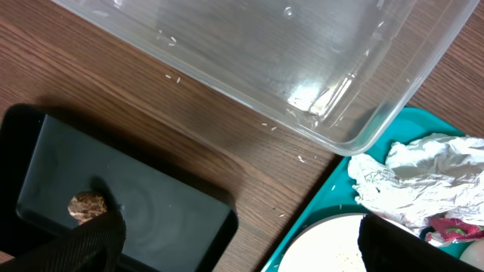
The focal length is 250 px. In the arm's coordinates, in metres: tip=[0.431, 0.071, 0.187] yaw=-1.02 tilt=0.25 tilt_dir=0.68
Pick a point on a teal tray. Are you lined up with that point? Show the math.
Teal tray: pixel (416, 124)
Spot straight below the gripper: (246, 131)
Error right in the picture ≈ 0.184 m
Error up in the picture ≈ 0.014 m
Picture right, in the arm's axes = (cos(yaw), sin(yaw)) = (cos(-1.02), sin(-1.02)) = (0.523, -0.852)
Picture up, in the arm's axes = (-sin(yaw), cos(yaw)) = (0.852, 0.523)
Move = error right * picture right + error up * picture up = 0.184 * (0.523, -0.852) + 0.014 * (0.852, 0.523) = (0.108, -0.149) m
Goal = tip + move = (0.431, 0.071) + (0.108, -0.149) = (0.539, -0.078) m
Distance to move = sqrt(0.108^2 + (-0.149)^2) = 0.184 m
Lined up (within 0.02 m)? 0.184 >= 0.02, so no
